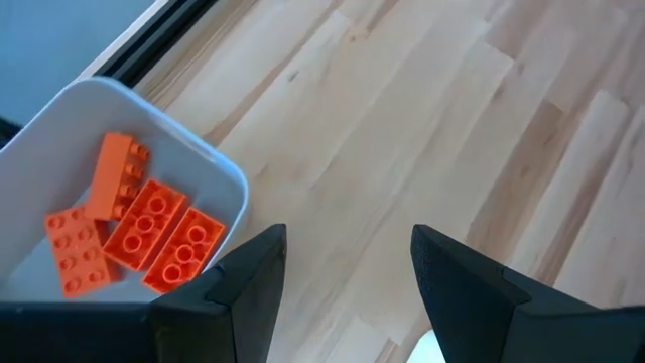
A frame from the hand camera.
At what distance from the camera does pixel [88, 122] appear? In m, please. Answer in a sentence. The depth of pixel [88, 122] is 0.240 m.
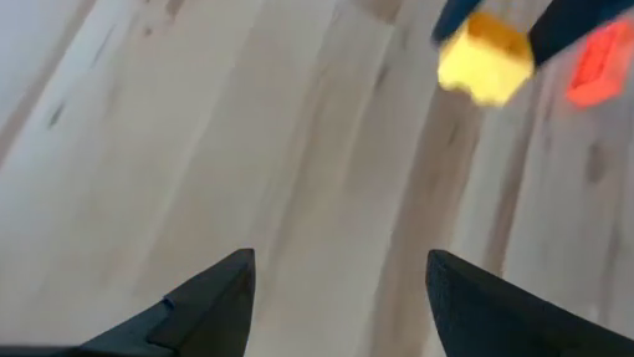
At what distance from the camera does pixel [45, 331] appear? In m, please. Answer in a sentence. The depth of pixel [45, 331] is 0.200 m.
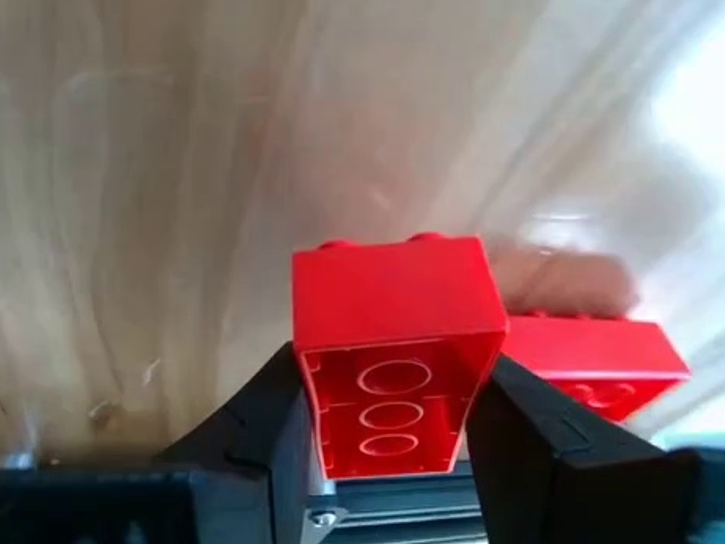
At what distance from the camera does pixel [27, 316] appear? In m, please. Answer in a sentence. The depth of pixel [27, 316] is 0.115 m.
